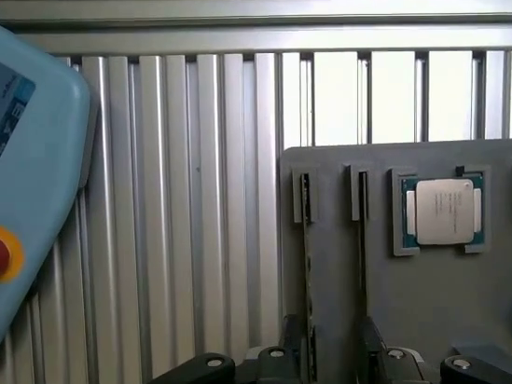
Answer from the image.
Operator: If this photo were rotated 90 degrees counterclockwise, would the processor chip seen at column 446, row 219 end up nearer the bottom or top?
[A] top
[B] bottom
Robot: [A] top
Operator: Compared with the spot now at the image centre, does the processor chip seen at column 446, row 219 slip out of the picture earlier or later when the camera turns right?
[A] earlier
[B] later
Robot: [B] later
